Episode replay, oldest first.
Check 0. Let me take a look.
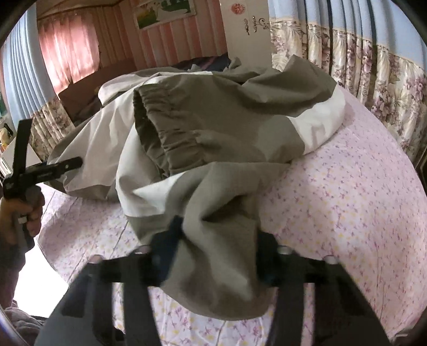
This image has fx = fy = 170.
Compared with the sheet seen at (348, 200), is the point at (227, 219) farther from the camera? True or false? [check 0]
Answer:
false
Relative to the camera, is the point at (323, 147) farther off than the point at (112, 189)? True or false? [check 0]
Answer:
true
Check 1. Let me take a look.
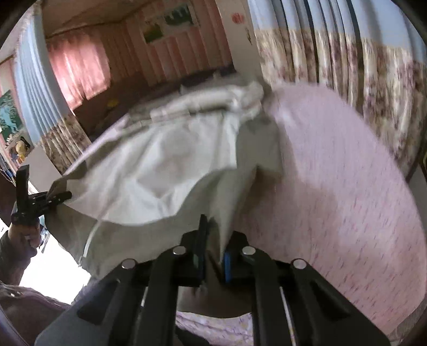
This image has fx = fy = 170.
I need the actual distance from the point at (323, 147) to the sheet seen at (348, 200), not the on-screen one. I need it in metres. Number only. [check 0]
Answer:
0.094
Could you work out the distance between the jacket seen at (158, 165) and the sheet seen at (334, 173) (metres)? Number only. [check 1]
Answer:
0.279
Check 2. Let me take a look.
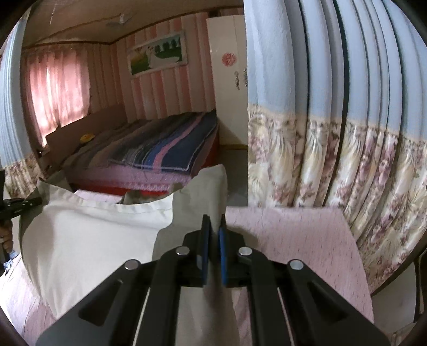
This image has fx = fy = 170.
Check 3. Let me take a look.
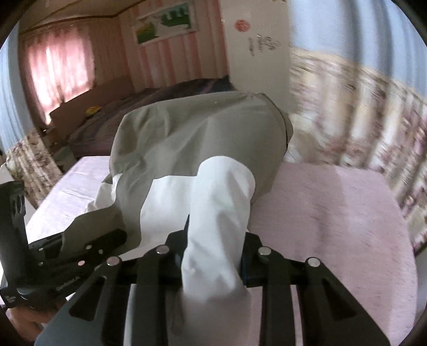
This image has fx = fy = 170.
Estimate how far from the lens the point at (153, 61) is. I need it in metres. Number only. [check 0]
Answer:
2.815
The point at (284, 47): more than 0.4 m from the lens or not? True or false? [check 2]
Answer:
false
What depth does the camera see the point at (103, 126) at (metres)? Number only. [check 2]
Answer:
2.639
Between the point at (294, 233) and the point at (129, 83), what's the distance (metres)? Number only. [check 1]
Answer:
3.871
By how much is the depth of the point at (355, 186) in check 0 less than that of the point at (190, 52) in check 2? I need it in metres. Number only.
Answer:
2.262
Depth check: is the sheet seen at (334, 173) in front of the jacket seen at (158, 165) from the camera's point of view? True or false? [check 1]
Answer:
true
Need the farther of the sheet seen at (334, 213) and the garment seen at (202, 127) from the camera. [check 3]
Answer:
sheet
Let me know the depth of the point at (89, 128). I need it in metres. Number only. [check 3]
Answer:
1.610
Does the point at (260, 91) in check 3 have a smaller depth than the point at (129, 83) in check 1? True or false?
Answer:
true
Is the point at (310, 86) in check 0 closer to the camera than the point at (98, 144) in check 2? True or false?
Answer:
true
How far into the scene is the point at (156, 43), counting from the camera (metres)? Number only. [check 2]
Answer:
2.343
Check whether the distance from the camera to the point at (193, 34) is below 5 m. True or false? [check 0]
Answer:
true
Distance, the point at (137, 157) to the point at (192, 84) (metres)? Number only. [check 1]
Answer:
1.979
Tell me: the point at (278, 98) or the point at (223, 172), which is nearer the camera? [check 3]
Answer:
point at (223, 172)
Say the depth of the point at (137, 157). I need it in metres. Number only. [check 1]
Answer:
0.323
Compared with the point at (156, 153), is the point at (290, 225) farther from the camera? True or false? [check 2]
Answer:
false
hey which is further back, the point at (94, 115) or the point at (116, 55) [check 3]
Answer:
point at (116, 55)
